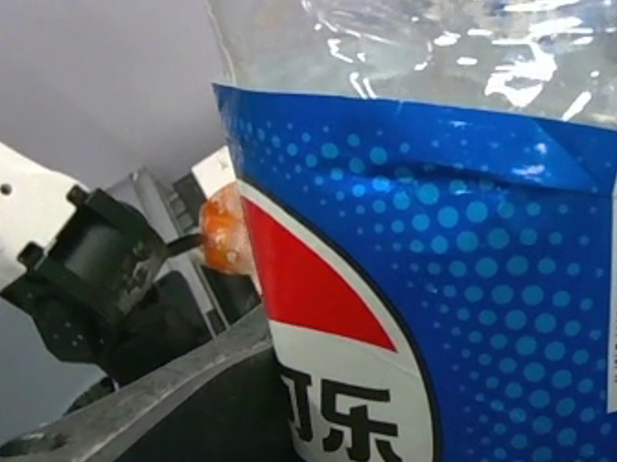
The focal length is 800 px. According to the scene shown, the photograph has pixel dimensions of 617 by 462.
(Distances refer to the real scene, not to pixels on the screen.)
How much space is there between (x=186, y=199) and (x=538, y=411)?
0.733m

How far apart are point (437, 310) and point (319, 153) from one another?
0.060 ft

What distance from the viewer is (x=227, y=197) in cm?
65.7

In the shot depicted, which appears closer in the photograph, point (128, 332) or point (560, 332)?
point (560, 332)

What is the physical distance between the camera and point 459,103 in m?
0.072

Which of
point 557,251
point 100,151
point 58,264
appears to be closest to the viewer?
point 557,251

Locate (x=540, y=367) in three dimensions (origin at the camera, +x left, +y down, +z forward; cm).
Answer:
(-2.2, 1.3, 7.4)

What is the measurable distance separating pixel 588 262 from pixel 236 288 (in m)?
0.597

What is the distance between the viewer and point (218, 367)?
0.094 m

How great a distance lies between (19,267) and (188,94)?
1.191ft

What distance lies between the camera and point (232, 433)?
0.082m

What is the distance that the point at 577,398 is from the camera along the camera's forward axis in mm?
75

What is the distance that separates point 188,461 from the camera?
0.238ft

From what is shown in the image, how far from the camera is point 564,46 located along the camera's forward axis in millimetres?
71

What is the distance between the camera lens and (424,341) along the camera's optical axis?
76 mm

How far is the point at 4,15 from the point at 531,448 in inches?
29.10

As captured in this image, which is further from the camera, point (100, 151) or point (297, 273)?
point (100, 151)

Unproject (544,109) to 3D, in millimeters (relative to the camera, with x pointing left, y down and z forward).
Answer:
(-21, -11, 70)

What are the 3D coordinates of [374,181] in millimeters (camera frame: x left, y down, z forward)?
(-6, -5, 73)

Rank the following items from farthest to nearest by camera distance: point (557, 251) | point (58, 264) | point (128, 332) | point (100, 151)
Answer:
point (100, 151) → point (128, 332) → point (58, 264) → point (557, 251)

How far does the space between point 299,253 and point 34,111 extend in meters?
0.748

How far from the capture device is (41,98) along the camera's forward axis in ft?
2.547

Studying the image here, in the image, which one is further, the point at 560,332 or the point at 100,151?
the point at 100,151
